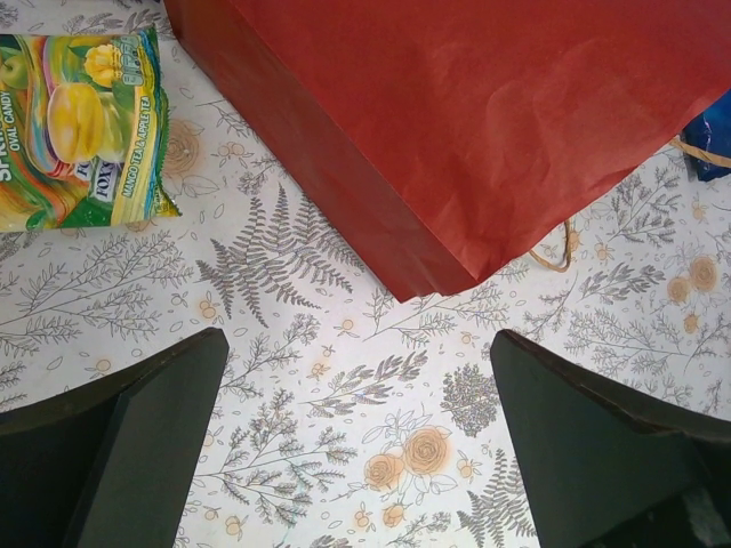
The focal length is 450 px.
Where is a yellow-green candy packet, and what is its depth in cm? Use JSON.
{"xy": [82, 97], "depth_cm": 28.1}
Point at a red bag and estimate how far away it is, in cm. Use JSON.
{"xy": [448, 128], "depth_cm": 22.6}
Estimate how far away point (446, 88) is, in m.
0.222
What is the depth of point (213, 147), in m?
0.334
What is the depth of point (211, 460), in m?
0.326
